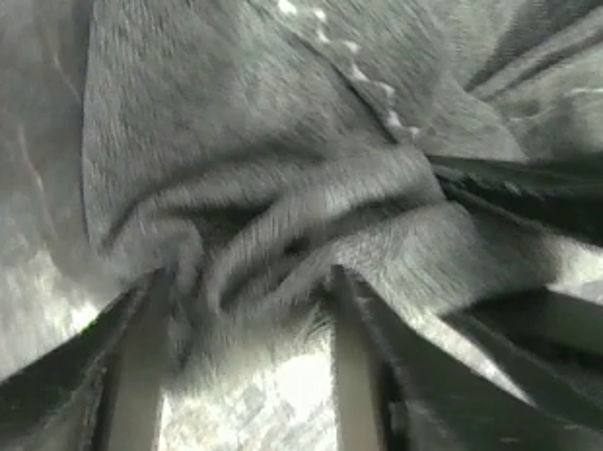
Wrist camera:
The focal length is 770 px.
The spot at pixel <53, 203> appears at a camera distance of 15 centimetres.
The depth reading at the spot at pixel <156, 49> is 15 centimetres.
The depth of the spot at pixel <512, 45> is 23 centimetres.
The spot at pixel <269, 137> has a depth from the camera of 17 centimetres.
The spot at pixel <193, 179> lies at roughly 16 centimetres from the camera.
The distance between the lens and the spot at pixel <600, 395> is 16 centimetres.
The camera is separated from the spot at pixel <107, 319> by 12 centimetres.
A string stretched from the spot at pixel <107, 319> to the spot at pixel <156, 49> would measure 6 centimetres.
